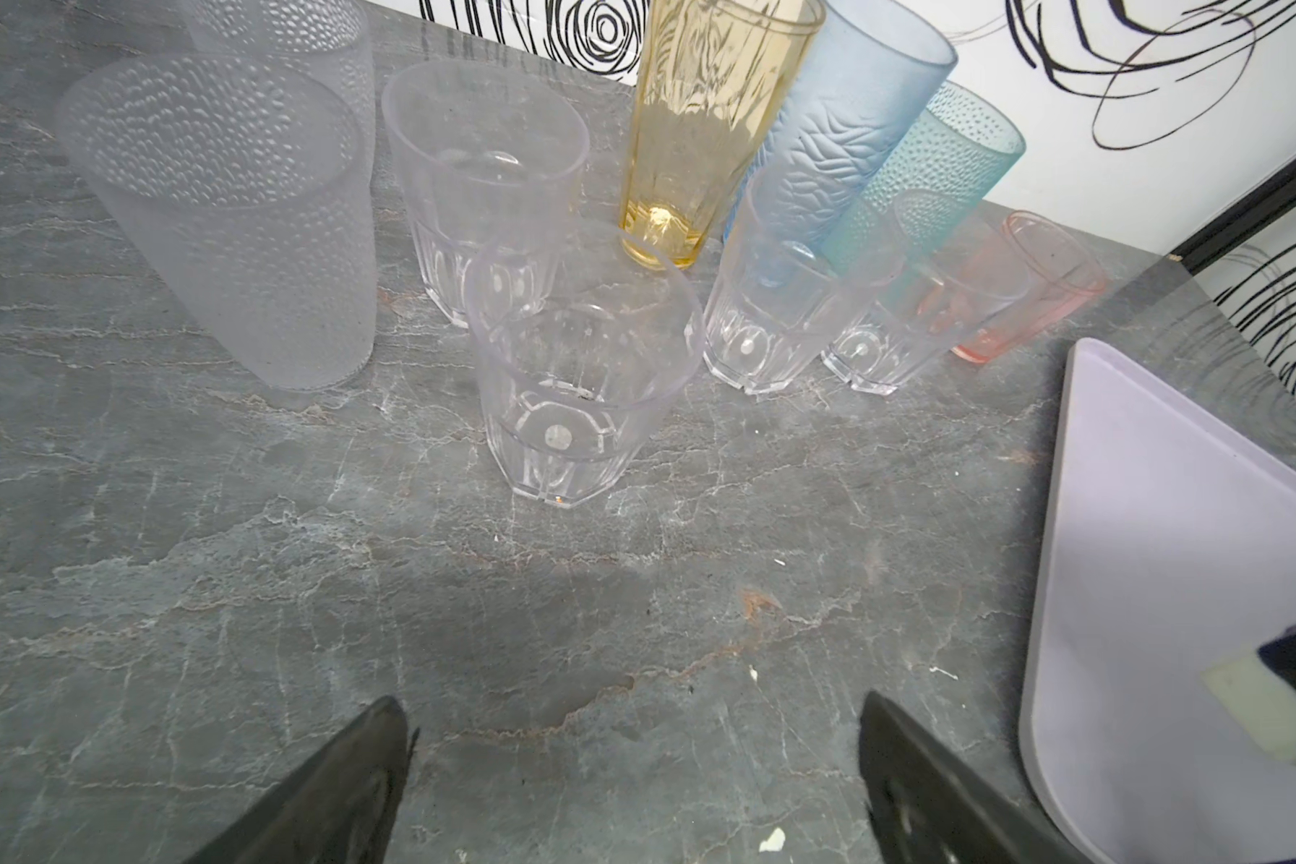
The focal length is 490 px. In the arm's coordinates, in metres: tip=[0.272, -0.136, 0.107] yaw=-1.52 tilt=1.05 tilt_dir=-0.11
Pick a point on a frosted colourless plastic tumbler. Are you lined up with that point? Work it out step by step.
Frosted colourless plastic tumbler: pixel (212, 146)
Where the gripper would land if lowered straight down: (551, 745)
Offset right in the image ≈ -0.153 m
Offset up in the image ≈ 0.180 m
Image right, in the arm's axes = (cos(yaw), sin(yaw)) = (cos(-1.52), sin(-1.52)) = (0.051, -0.999)
Image up, in the arm's axes = (-sin(yaw), cos(yaw)) = (0.999, 0.051)
Move = offset right × image right + offset up × image up = -0.153 × (0.051, -0.999) + 0.180 × (0.999, 0.051) = (0.172, 0.162) m
New position = tip + move = (0.272, -0.136) + (0.172, 0.162) = (0.444, 0.026) m
Distance to move = √(0.172² + 0.162²) = 0.236 m
Lined up (within 0.02 m)? 0.236 ≥ 0.02, so no
